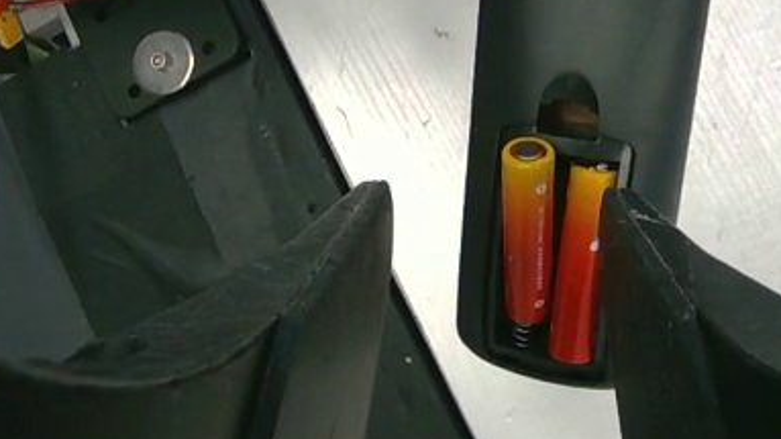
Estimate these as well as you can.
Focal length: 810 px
From the wrist camera view, how far is the small red cylindrical battery @ (x=574, y=331) from the fingertips in centimeters? Roughly is fine. 4 cm
